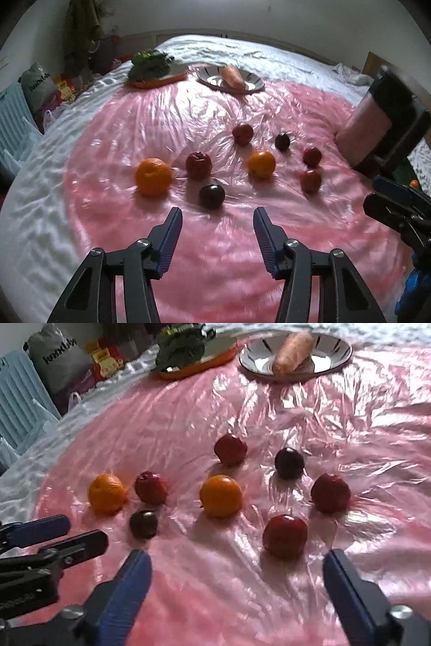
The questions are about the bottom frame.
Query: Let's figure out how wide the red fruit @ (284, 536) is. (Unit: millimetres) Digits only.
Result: 33
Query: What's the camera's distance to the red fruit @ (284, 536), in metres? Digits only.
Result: 0.205
